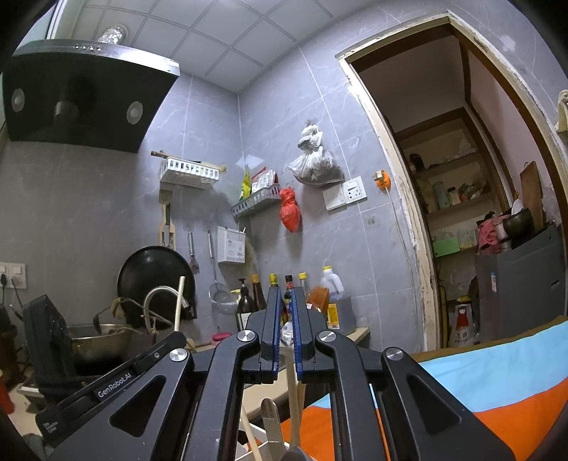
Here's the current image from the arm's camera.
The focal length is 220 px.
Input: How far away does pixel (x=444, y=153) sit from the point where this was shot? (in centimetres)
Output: 150.3 centimeters
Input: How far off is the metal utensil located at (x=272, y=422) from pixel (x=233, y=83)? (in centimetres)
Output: 170.8 centimeters
